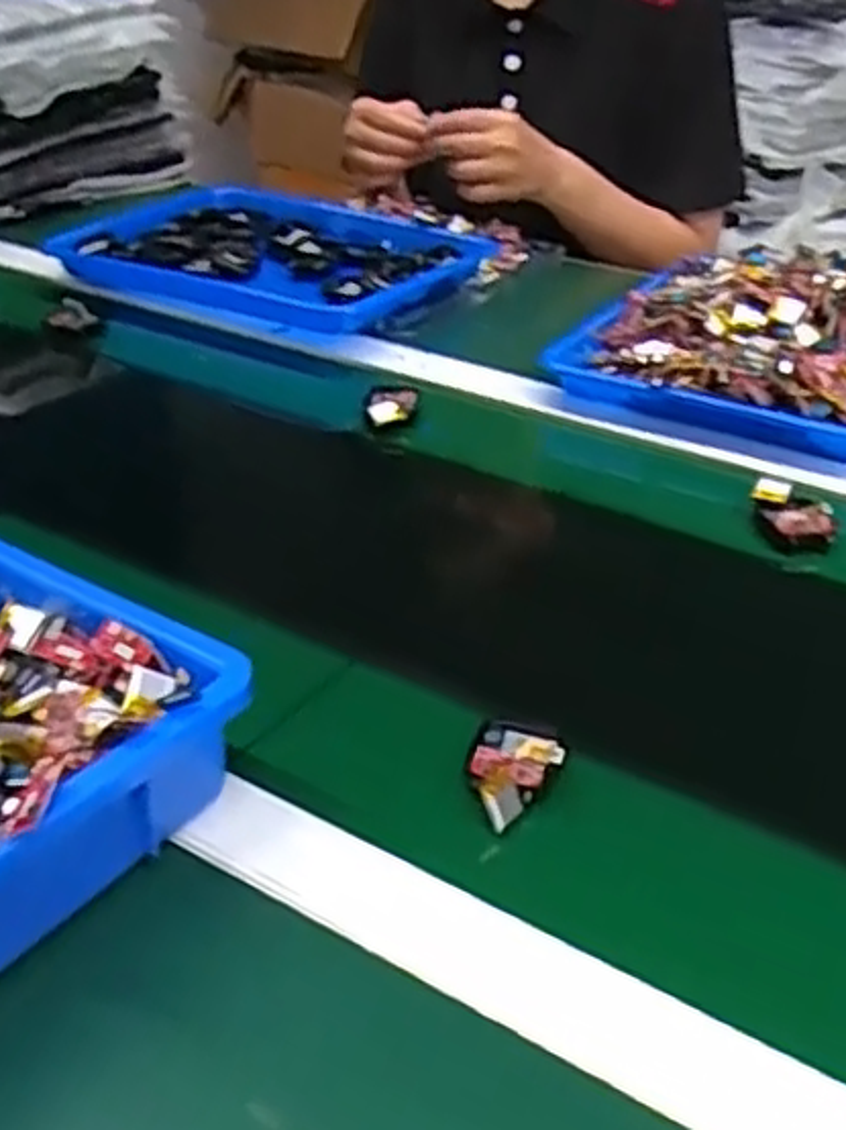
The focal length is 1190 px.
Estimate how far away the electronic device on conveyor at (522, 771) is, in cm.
49.9
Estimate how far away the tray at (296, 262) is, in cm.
99.4
